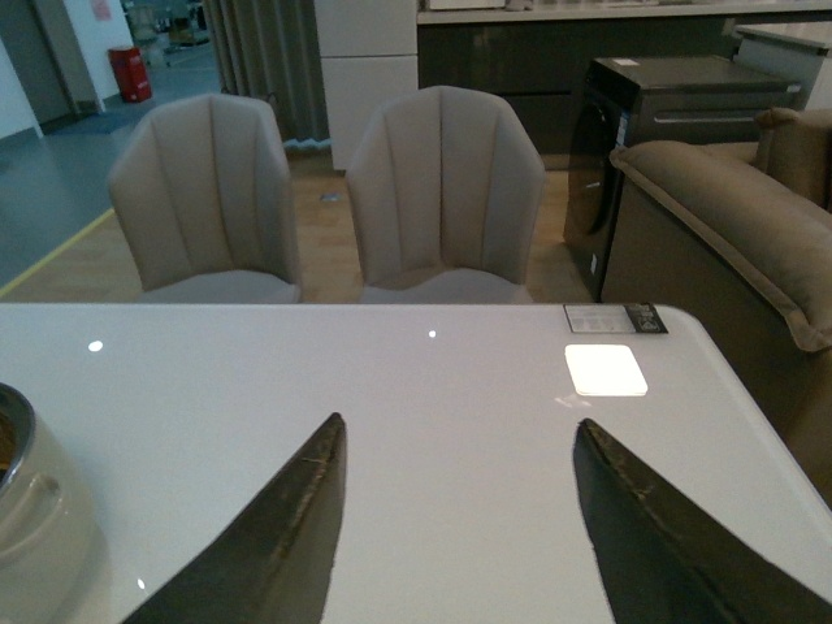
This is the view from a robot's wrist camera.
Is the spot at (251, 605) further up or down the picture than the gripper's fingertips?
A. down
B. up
A
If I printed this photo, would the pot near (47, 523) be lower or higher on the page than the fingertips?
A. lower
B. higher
A
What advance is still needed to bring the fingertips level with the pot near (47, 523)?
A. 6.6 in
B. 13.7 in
A
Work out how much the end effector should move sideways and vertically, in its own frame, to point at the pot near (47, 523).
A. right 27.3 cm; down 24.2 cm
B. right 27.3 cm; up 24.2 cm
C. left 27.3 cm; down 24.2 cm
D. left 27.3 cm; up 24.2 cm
C
